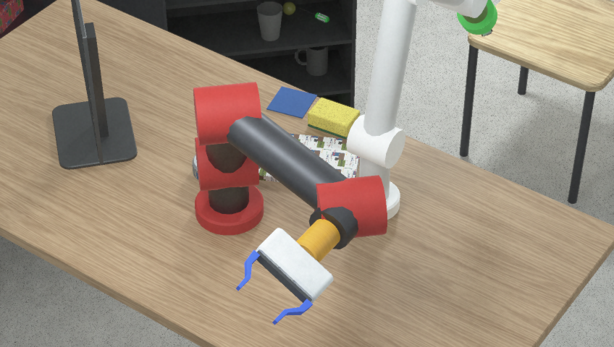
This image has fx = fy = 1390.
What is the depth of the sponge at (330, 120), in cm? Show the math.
Actual size ≈ 7.0 cm
Opposite edges: (327, 132), (337, 103)
Size in the image = √((337 - 327)² + (132 - 103)²) = 31 px
Depth = focal length × actual size / size in the image = 1390 × 7.0 / 31 = 313.9 cm
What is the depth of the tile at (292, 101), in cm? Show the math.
Actual size ≈ 8.7 cm
Opposite edges: (273, 97), (309, 106)
Size in the image = √((309 - 273)² + (106 - 97)²) = 37 px
Depth = focal length × actual size / size in the image = 1390 × 8.7 / 37 = 326.8 cm
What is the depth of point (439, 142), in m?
4.427
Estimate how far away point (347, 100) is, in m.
4.386
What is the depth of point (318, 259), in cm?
242.1
